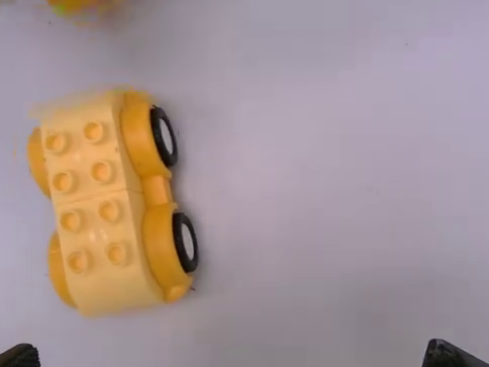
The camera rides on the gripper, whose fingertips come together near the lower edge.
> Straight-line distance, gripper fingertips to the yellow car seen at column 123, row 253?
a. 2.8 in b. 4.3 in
a
